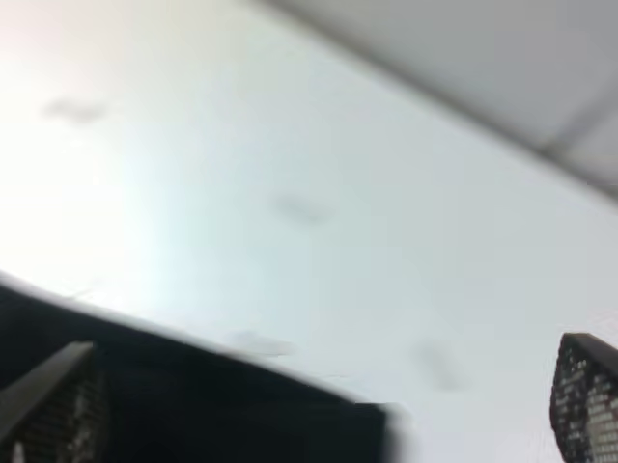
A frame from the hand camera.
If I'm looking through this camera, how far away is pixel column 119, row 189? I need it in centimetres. That's 33.2cm.
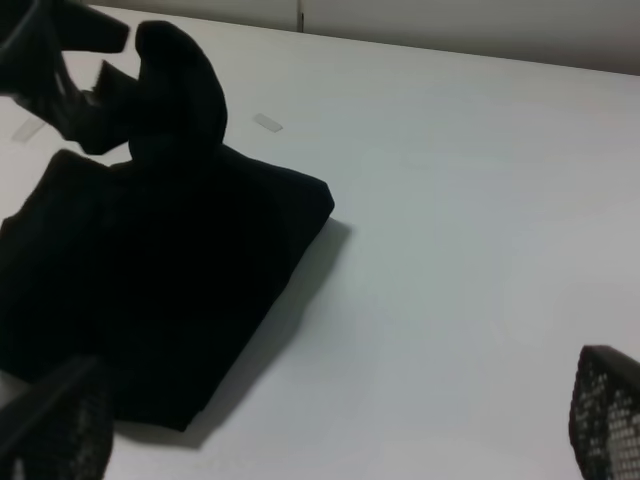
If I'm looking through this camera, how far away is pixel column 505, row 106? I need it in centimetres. That's 58.0cm.
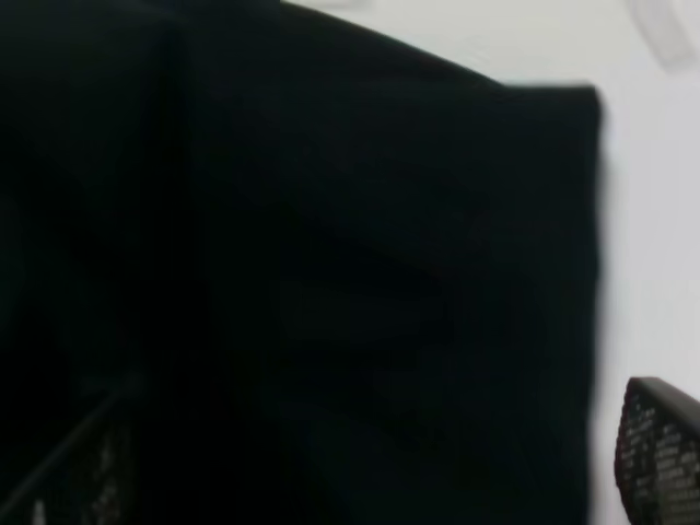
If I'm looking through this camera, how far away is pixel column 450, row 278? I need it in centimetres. That's 18.8cm.
